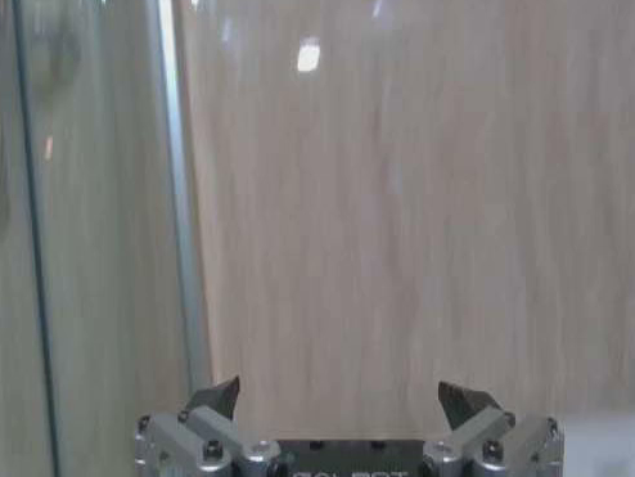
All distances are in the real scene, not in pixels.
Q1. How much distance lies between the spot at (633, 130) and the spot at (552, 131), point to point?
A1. My estimate is 13.4 cm.

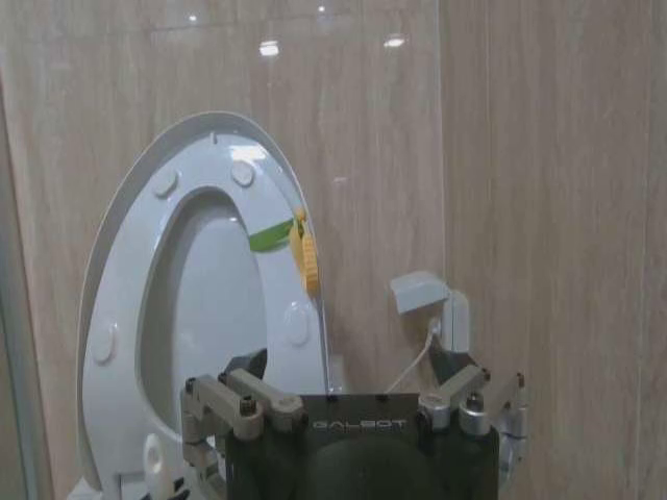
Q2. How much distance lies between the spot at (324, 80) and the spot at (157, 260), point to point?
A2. My estimate is 47.6 cm.

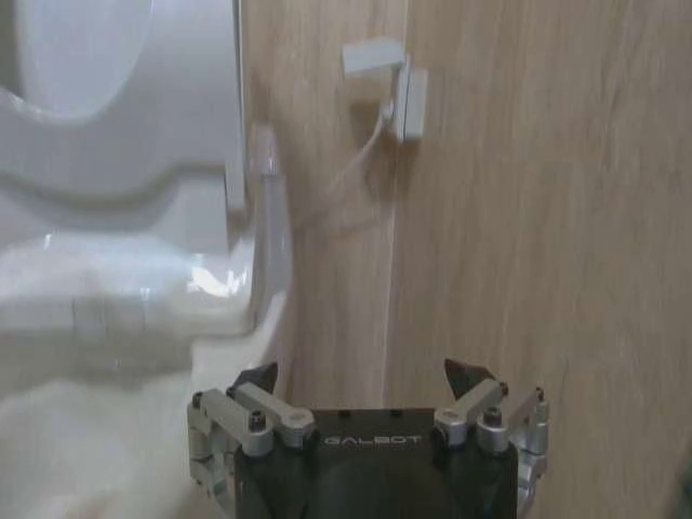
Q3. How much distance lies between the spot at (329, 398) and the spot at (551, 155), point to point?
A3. My estimate is 62.2 cm.

